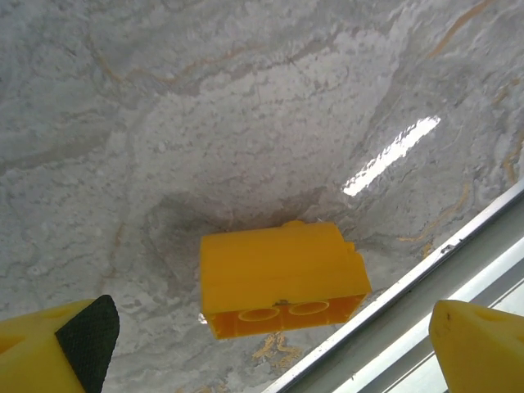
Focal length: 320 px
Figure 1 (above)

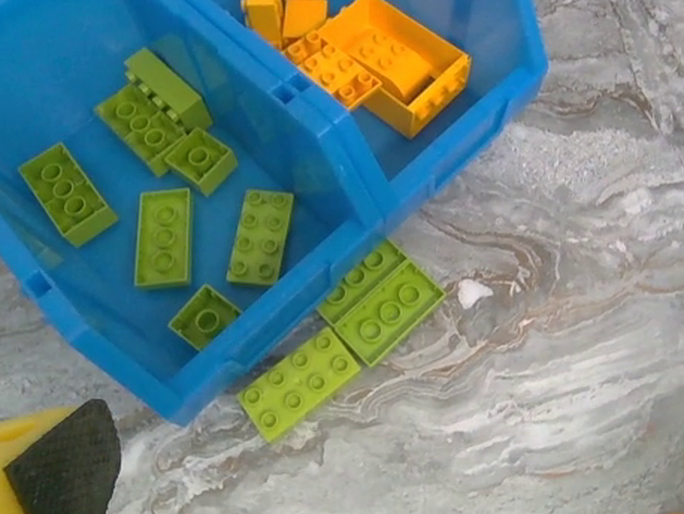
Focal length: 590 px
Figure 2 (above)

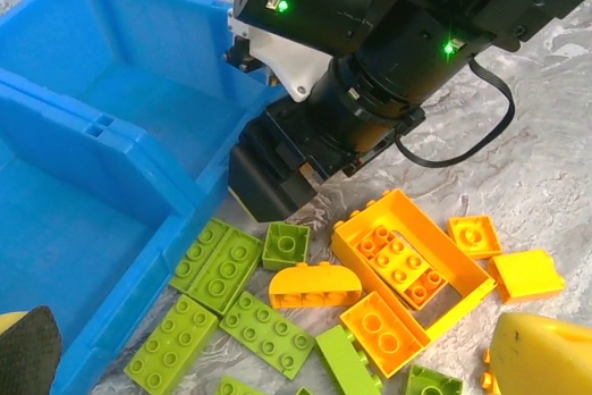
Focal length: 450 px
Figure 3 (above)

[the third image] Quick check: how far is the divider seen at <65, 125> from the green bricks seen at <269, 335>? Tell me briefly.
Somewhere around 0.202 metres.

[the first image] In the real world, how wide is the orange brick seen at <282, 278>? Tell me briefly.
The orange brick seen at <282, 278>: about 0.048 metres.

